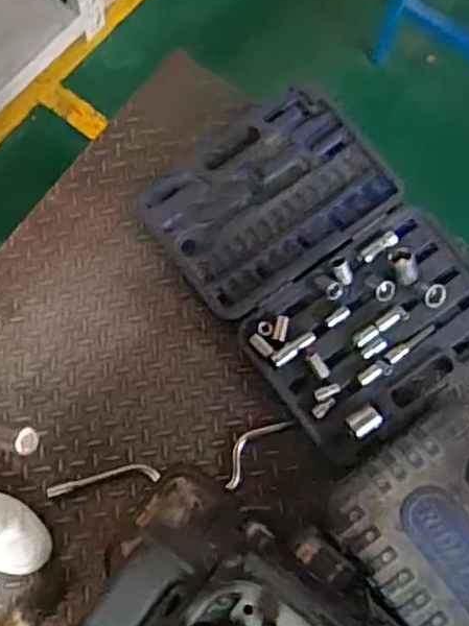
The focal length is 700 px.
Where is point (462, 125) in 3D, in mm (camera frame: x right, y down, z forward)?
(673, -553, 2166)

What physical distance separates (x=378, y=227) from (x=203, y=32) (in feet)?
4.332

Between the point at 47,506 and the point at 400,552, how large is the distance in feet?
1.762

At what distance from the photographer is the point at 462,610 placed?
97.6 centimetres

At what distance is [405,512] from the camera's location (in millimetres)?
1019

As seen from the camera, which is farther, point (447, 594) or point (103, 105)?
point (103, 105)

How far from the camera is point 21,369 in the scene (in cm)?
114.2

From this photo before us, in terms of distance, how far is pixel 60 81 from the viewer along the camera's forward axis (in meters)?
2.078

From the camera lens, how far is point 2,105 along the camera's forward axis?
2.006 metres

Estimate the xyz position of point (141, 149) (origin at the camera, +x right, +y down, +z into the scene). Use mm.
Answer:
(-164, -286, 1244)

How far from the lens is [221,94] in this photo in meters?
1.268

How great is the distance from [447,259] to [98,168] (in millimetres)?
609

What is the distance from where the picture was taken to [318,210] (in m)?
1.187

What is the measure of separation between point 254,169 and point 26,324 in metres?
0.462

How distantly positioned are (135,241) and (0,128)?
1.050 metres

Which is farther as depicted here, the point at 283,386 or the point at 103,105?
the point at 103,105

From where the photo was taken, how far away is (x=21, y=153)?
2.044 m

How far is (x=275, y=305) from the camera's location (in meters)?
1.137

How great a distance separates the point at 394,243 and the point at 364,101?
3.925 ft

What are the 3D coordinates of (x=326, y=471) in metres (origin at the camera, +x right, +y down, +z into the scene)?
(0.141, 0.244, 1.085)

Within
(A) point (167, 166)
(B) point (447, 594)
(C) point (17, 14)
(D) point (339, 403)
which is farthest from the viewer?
(C) point (17, 14)

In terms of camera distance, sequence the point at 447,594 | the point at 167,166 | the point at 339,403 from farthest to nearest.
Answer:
1. the point at 167,166
2. the point at 339,403
3. the point at 447,594

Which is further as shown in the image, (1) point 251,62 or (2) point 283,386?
(1) point 251,62
